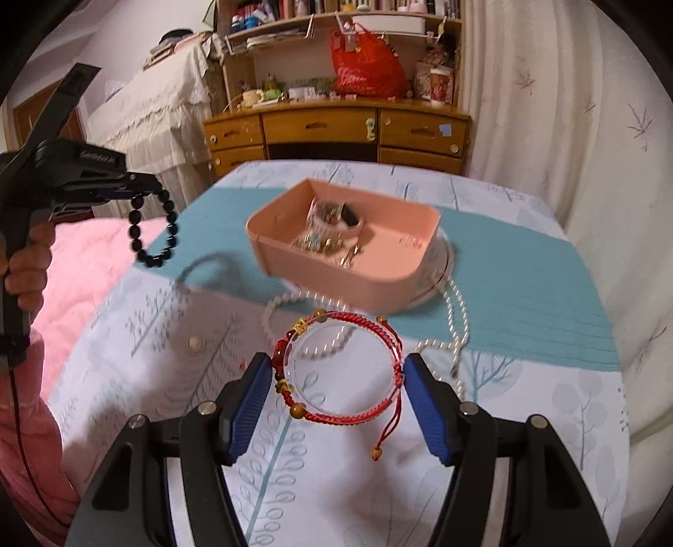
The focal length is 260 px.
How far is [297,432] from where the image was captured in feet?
0.513

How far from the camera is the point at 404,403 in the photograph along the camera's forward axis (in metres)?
0.166

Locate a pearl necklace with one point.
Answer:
(458, 324)

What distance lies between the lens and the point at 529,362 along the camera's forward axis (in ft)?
0.567

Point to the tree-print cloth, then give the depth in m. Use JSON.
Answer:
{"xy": [547, 393], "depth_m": 0.151}

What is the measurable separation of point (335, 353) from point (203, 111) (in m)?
1.456

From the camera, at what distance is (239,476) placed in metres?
0.133

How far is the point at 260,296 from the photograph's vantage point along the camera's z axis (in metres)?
0.242

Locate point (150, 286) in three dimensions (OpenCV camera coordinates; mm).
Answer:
(-236, -4, 264)

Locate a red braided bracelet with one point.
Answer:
[378, 410]

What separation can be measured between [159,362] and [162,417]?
0.184ft

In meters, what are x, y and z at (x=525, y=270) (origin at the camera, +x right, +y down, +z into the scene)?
(0.225, -0.023, 0.248)

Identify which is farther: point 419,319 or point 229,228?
point 229,228

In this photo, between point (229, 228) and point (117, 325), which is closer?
point (117, 325)

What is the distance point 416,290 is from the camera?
0.760ft

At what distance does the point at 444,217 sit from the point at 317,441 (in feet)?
1.009

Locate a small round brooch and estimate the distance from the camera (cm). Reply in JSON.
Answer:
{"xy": [194, 343], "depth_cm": 20.7}

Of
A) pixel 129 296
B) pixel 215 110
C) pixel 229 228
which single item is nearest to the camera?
pixel 129 296

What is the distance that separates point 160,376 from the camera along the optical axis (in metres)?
0.184

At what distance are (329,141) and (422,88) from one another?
584 mm

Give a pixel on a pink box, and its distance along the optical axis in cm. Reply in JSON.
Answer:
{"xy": [336, 269], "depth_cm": 20.0}

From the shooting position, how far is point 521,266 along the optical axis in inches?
9.94
